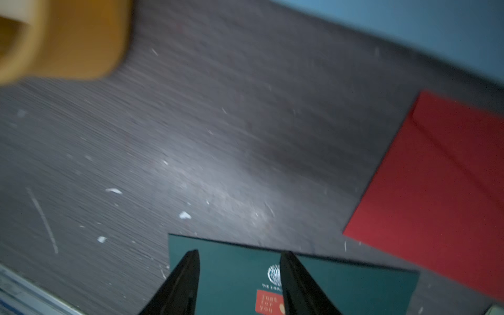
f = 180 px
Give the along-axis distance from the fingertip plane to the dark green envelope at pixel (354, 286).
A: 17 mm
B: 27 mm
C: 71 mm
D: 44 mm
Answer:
B: 27 mm
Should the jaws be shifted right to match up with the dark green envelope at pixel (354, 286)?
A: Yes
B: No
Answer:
A: Yes
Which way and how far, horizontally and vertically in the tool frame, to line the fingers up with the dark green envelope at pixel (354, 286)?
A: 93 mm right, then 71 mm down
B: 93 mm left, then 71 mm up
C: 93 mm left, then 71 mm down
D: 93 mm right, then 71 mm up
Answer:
A: 93 mm right, then 71 mm down
